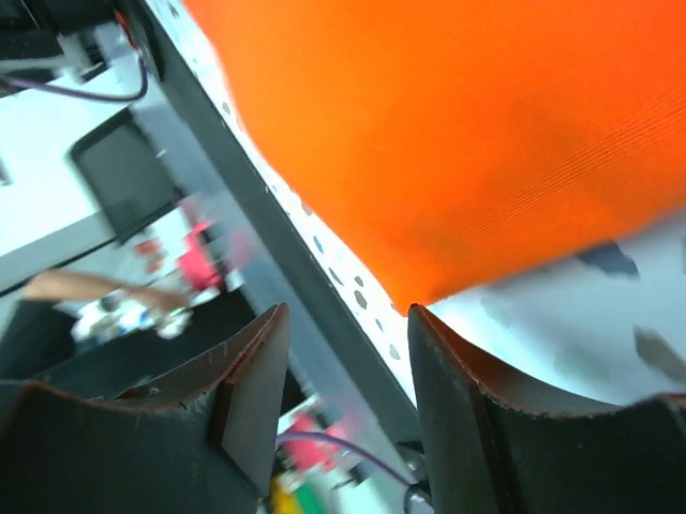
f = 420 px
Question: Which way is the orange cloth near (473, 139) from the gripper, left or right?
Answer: Right

